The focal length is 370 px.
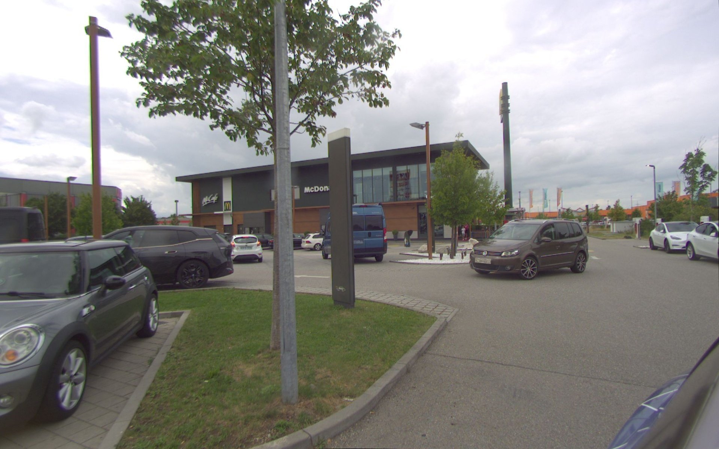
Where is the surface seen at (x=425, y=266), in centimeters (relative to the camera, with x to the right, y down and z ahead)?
(263, 165, 1382)

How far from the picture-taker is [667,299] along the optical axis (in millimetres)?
7237

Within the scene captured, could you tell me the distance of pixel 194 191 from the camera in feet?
177

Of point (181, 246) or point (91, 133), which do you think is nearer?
point (91, 133)

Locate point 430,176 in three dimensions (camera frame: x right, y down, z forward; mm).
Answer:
(3324, -1860, 16338)

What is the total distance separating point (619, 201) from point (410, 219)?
146 feet

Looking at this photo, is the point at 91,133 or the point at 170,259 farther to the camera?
the point at 170,259

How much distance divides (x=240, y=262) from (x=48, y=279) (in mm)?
14218

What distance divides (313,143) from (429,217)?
11.6m

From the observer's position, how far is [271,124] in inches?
172

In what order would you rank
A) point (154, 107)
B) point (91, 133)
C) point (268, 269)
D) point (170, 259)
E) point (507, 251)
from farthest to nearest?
point (268, 269) > point (507, 251) > point (170, 259) > point (91, 133) > point (154, 107)

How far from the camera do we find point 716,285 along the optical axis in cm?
897

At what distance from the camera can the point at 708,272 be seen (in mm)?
11228

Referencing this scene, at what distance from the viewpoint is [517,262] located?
10020 mm

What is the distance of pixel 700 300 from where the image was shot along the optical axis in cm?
727

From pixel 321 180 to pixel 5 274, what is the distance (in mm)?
40085

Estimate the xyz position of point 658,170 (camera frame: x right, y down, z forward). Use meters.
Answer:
(24.47, -3.89, 29.96)

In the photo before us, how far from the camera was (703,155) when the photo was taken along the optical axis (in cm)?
2270

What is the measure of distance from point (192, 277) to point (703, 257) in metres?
19.9

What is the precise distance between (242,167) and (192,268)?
3959 cm

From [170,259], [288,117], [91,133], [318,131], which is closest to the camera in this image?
[288,117]

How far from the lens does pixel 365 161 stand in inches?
1634

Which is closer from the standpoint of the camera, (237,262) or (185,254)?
(185,254)
